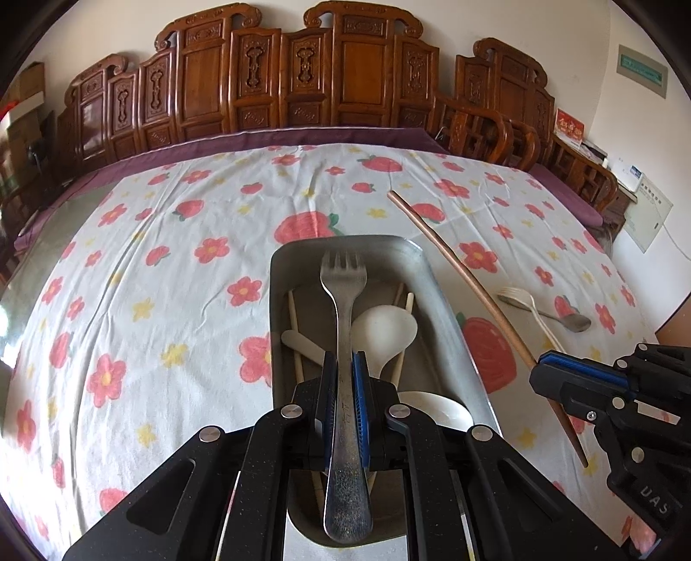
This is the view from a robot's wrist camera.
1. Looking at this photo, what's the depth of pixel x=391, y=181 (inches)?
Approximately 15.8 in.
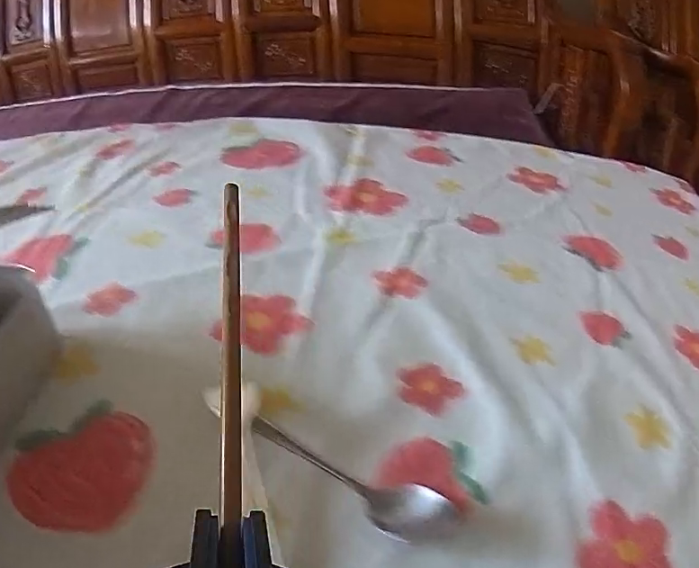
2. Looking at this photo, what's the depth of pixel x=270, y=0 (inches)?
Approximately 44.7 in.
